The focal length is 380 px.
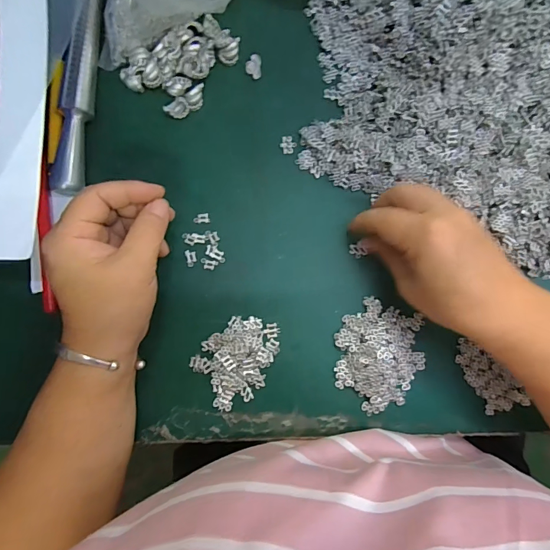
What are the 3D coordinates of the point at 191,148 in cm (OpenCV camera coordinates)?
(-6.6, -10.1, 31.0)

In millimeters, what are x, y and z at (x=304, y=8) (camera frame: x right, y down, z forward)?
(25, -220, 318)

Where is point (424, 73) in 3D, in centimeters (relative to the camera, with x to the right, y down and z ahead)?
(11.6, -15.7, 29.4)

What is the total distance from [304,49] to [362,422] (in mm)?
306

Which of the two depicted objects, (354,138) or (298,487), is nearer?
(298,487)

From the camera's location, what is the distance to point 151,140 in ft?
1.009

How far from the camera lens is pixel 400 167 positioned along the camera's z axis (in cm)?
30.0

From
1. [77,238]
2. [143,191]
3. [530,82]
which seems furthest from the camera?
[530,82]

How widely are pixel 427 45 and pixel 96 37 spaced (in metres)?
0.254

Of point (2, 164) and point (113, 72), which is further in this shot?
point (113, 72)

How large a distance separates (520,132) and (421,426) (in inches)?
9.68

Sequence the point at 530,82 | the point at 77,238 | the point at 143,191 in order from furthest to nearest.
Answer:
1. the point at 530,82
2. the point at 143,191
3. the point at 77,238

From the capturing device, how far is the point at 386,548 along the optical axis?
179 millimetres

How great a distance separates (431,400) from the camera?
0.298 metres

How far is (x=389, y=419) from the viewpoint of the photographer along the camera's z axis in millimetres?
295

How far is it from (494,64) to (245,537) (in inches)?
13.84

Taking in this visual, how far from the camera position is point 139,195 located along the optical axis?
25.8 cm

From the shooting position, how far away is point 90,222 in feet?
0.780

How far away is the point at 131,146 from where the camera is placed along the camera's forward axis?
0.304m

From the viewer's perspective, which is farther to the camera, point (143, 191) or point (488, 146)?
point (488, 146)

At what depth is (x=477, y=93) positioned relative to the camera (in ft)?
0.953

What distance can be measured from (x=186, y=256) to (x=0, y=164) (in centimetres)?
12.5

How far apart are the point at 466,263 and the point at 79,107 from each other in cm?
28.5
